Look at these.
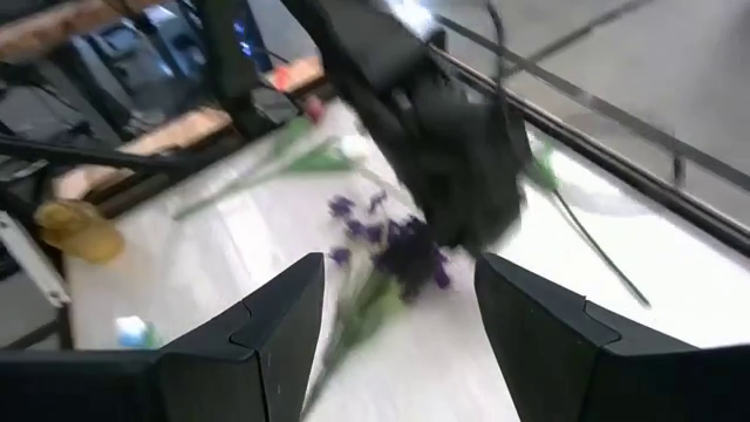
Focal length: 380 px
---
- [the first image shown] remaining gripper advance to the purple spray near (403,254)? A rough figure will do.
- roughly 34 centimetres
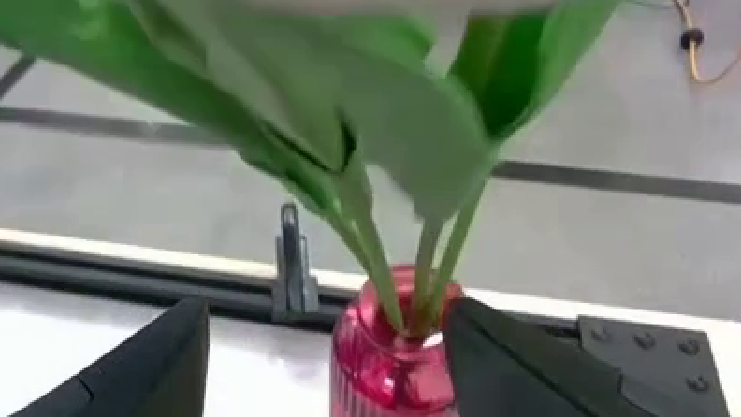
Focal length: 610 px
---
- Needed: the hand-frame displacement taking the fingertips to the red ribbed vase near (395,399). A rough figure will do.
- right: 2 centimetres; down: 6 centimetres; forward: 6 centimetres
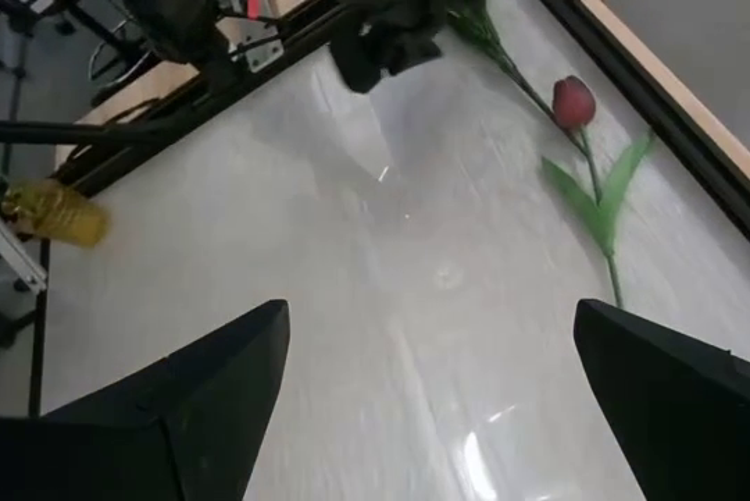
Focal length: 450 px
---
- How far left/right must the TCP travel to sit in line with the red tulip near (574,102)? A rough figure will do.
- right: 14 centimetres
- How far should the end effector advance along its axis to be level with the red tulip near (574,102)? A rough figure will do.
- roughly 30 centimetres
